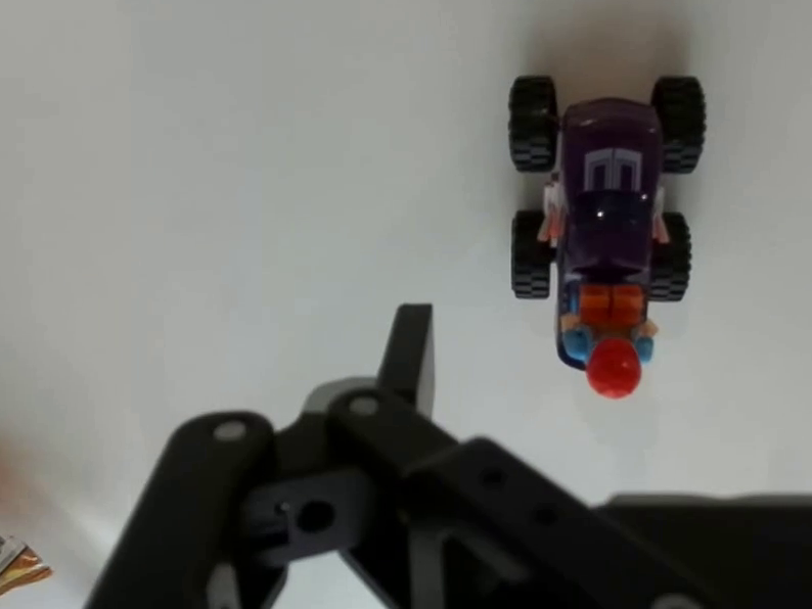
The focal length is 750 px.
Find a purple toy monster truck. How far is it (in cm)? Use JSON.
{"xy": [606, 147], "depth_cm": 19.0}
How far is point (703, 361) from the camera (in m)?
0.258
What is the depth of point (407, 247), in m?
0.248
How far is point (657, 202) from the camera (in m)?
0.211
